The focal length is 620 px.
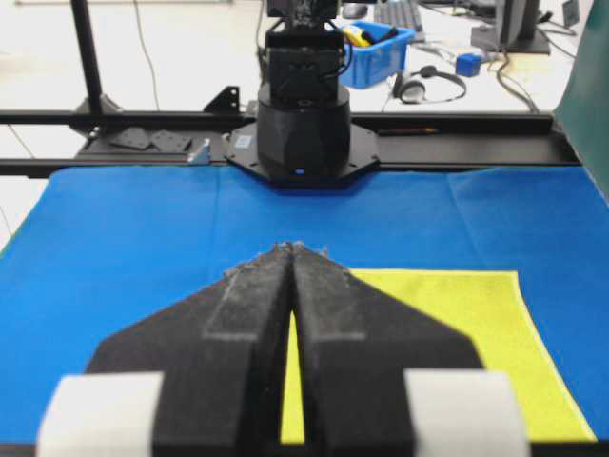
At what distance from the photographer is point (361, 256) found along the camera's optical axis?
66.9 cm

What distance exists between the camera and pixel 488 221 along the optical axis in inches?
28.96

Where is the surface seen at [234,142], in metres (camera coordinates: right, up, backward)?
(-0.092, 0.133, -0.866)

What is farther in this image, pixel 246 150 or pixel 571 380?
pixel 246 150

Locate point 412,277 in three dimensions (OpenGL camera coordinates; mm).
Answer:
(113, -41, -624)

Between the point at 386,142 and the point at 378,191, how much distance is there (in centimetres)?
15.2

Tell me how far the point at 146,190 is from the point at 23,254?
178mm

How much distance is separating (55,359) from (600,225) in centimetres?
61.8

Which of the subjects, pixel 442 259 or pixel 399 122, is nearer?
pixel 442 259

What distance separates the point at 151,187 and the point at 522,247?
457 mm

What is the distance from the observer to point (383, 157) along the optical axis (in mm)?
873

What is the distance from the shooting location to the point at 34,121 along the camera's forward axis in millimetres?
973

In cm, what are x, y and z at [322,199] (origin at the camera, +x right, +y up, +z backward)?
(2.7, 4.7, -77.5)

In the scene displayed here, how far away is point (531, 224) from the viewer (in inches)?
28.81

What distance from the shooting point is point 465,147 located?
91.0 centimetres

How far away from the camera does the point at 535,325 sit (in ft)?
1.89

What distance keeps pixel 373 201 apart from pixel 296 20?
234 mm

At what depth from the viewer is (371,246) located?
0.69m

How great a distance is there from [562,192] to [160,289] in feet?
1.73

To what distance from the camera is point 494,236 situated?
0.71m
